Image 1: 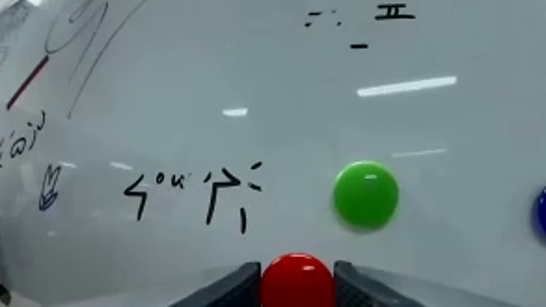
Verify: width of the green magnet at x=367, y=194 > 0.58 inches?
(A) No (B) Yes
B

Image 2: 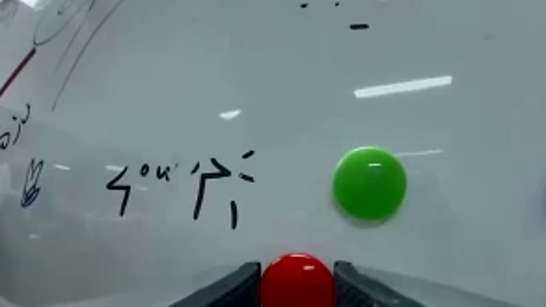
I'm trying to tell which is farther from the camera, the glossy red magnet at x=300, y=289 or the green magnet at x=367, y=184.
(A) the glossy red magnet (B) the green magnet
B

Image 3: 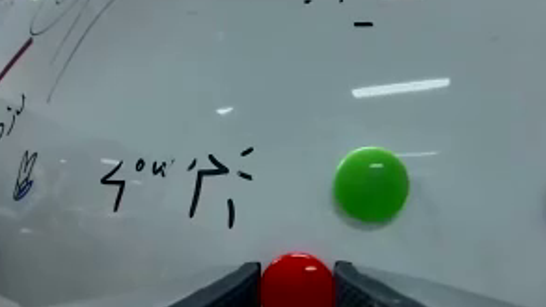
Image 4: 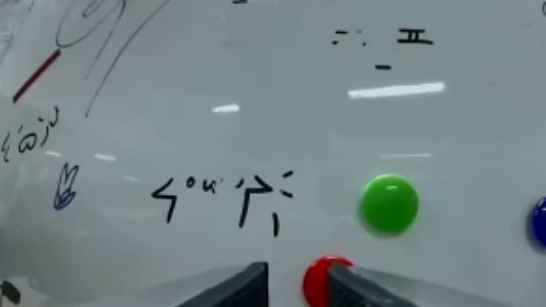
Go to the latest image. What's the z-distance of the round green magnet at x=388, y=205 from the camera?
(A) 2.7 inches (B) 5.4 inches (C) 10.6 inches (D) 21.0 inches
B

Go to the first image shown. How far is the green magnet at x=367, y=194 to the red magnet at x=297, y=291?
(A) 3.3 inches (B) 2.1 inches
B

